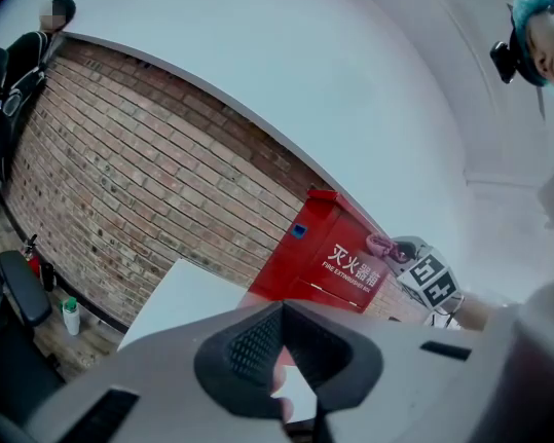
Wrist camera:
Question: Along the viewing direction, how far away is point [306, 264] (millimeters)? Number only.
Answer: 353

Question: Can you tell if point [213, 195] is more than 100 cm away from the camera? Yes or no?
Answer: no

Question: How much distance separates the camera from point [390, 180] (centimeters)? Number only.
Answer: 73.9

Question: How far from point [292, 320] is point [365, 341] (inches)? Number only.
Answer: 2.1

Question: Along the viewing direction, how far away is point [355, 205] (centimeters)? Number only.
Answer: 72.4

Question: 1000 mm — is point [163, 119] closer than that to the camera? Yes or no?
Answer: yes

